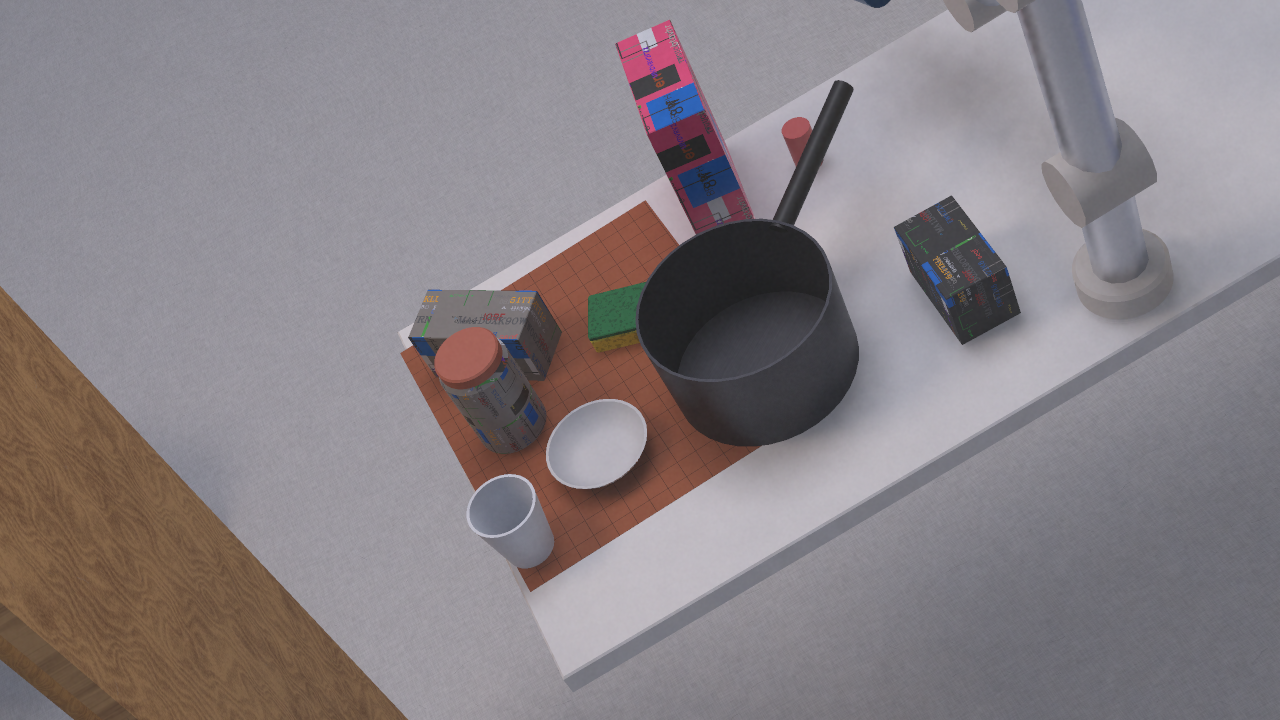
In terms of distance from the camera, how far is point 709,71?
11.283 feet

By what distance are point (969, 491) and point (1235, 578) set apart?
1.283ft

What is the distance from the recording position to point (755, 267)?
1978 mm

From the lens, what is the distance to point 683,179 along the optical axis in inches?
77.96

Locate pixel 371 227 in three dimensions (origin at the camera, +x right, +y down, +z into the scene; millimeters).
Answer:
(-488, -241, 3497)

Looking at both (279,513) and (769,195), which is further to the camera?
(279,513)

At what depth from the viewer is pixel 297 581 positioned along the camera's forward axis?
10.014ft

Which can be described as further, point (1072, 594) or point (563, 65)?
point (563, 65)

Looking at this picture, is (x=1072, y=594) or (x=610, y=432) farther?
(x=1072, y=594)

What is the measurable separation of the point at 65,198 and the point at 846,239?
2303 millimetres

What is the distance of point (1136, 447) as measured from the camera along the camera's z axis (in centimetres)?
267.8

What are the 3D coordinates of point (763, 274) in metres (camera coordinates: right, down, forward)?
(0.127, -0.088, 1.985)

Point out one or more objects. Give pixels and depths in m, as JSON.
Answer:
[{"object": "pot", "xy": [754, 317], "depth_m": 1.994}]

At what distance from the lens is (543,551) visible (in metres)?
1.893

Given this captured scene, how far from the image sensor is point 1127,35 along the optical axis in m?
2.059

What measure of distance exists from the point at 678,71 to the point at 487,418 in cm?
40.3

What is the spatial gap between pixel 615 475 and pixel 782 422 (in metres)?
0.182

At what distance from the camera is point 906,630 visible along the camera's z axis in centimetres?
262.9
